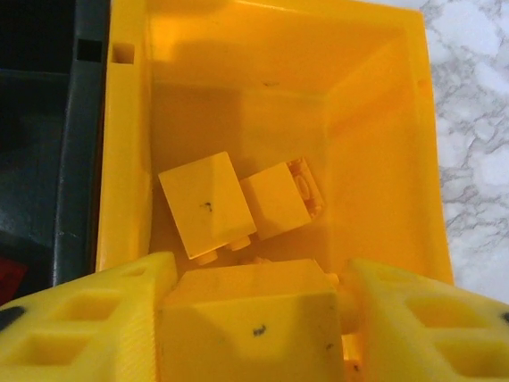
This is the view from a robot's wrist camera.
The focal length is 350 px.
Operator: hmm, the yellow bin at pixel x=125, y=178... left of my hand or right?
Robot: Should be left.
Operator: Based on the wrist camera image, which vertical direction must the end effector shift to point directly at the yellow bin at pixel x=125, y=178?
Robot: Up, toward the yellow bin at pixel x=125, y=178.
Operator: Which way is the yellow brick at pixel x=244, y=296 from the fingertips, left or right, and how far?
Robot: 0.4 centimetres to the left, approximately.
Operator: Tell me how much farther the gripper must advance to line up with the yellow bin at pixel x=125, y=178.
Robot: About 1.8 centimetres along the axis.
Operator: Estimate the distance from the camera to the yellow brick at pixel x=244, y=296.
Robot: It's about 7.4 centimetres away.
